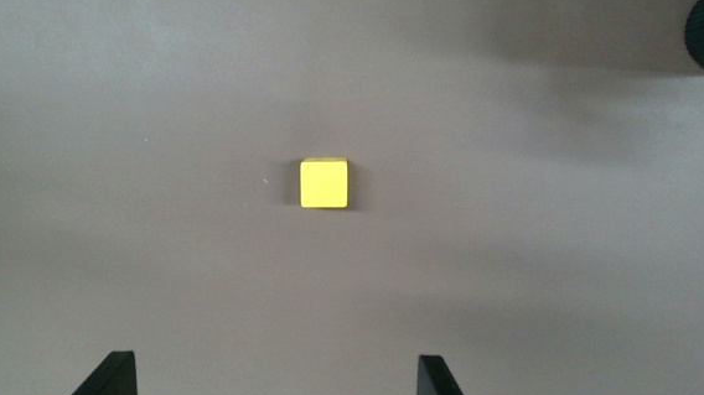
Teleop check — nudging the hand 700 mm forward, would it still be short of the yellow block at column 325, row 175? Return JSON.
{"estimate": false}

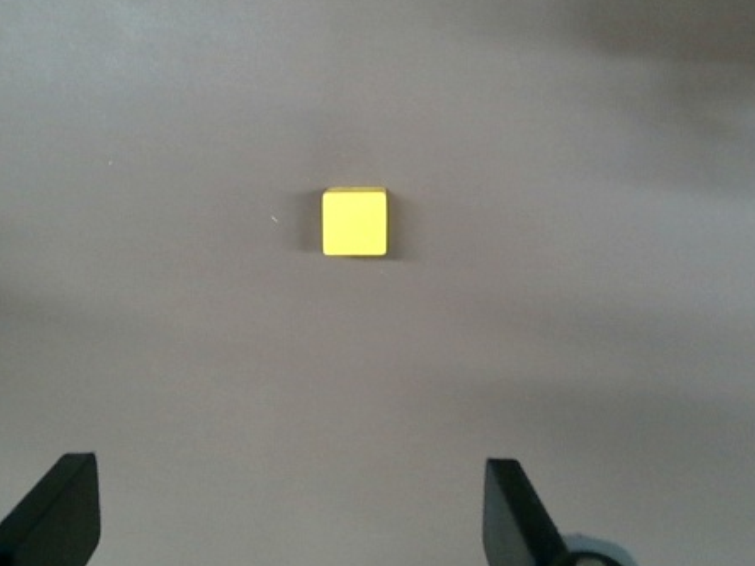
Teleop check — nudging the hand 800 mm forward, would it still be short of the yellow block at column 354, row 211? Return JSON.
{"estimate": false}

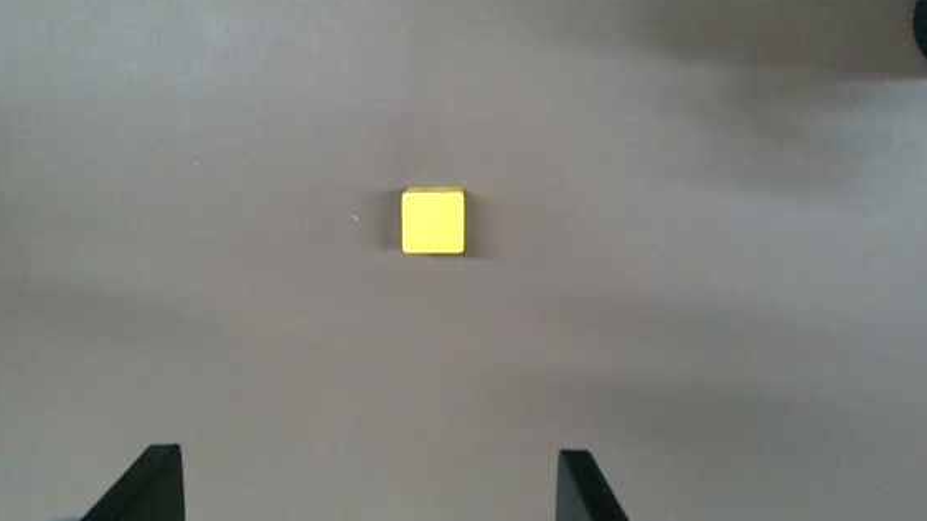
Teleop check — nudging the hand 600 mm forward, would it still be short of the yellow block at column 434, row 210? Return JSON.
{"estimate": false}

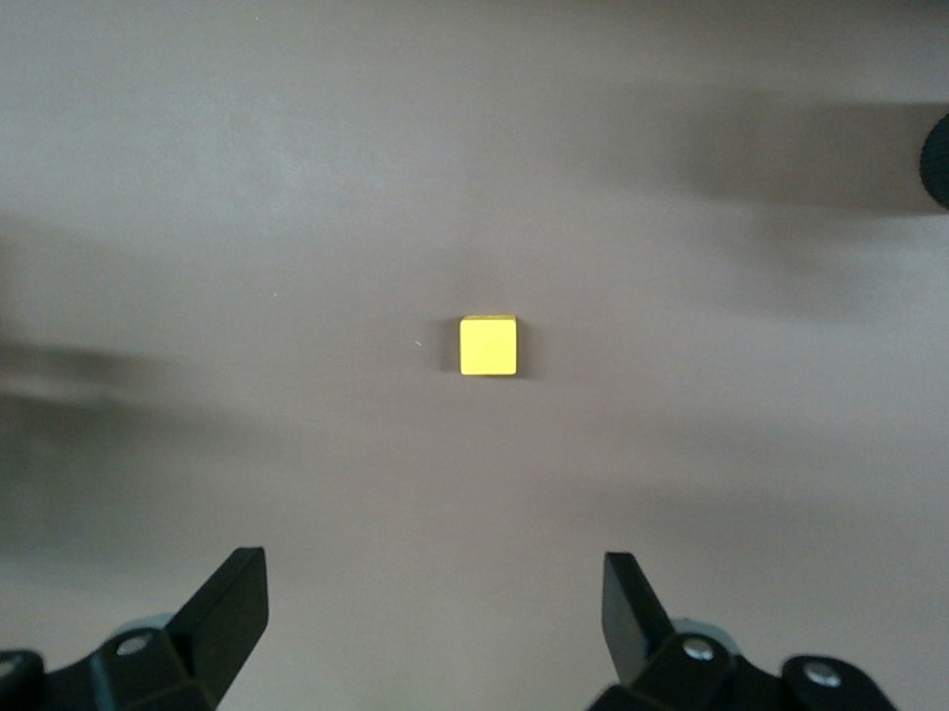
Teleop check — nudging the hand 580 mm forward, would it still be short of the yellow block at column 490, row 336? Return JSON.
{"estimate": false}

